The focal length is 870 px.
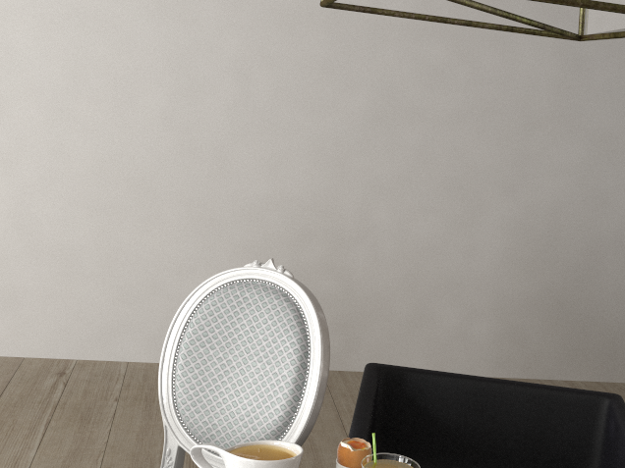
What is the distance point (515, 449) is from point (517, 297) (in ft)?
6.31

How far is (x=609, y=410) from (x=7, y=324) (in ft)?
8.06

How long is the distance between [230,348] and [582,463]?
2.63 ft

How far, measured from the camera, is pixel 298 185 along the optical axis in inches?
139

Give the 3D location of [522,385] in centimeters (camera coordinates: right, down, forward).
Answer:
(45, 33, 187)

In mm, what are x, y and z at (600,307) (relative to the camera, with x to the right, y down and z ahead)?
(1279, 329, 3797)

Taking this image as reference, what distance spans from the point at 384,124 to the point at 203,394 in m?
2.03

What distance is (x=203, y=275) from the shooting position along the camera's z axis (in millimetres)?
3554

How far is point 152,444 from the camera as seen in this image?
2830 mm

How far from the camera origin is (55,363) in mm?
3491

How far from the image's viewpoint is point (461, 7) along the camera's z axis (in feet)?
11.4

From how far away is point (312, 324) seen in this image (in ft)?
5.40

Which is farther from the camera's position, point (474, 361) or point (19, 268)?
point (474, 361)

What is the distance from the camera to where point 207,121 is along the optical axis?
344 cm

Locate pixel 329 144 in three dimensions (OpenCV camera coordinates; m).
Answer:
(0.07, -0.36, 3.52)

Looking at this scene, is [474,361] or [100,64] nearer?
[100,64]

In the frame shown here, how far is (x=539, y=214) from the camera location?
12.1 ft

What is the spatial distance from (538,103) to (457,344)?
1.09 meters

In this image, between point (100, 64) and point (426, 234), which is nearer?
point (100, 64)

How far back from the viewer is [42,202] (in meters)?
3.43

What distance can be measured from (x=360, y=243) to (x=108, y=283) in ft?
3.32
